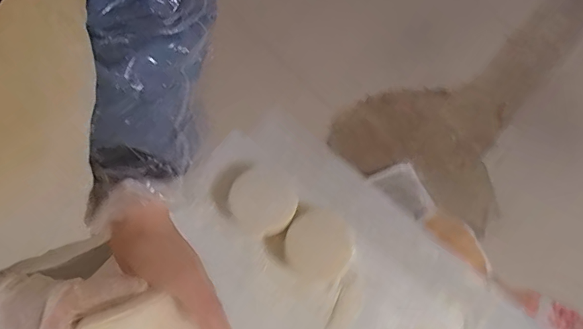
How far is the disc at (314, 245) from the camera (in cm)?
43.5
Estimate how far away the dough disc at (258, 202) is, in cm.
44.5
